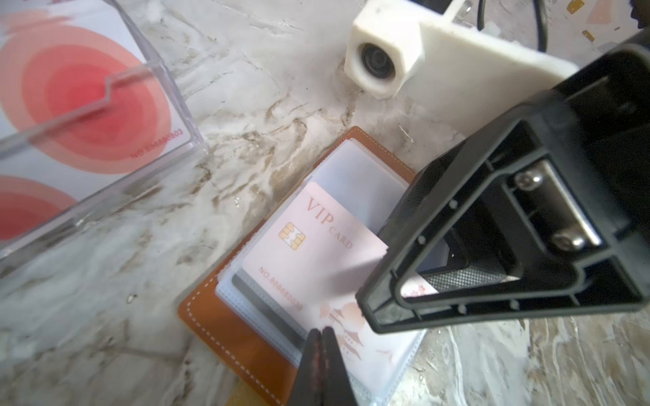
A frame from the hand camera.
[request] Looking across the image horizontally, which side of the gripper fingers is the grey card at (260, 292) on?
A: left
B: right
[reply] A: left
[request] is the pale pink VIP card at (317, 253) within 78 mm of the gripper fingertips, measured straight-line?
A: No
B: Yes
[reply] B: Yes
